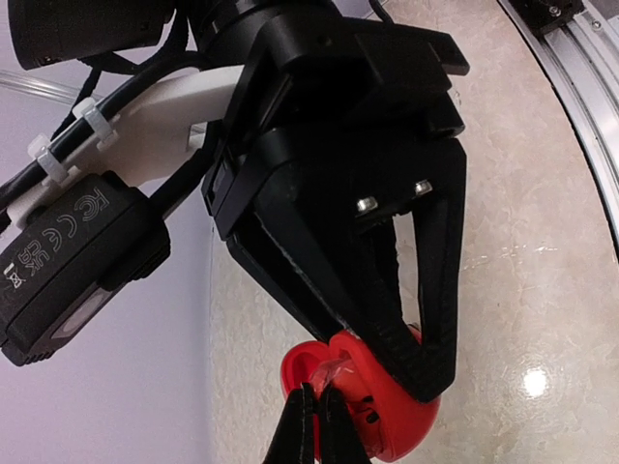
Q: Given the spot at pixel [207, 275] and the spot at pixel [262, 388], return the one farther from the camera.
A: spot at pixel [207, 275]
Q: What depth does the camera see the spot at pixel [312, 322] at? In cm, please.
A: 11.2
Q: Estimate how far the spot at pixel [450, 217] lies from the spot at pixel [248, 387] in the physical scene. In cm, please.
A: 53.3
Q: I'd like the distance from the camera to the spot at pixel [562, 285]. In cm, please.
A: 21.7
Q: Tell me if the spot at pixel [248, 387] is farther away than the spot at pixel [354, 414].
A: Yes
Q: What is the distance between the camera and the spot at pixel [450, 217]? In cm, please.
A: 9.9
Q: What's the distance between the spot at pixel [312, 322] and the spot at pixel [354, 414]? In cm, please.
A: 3.4
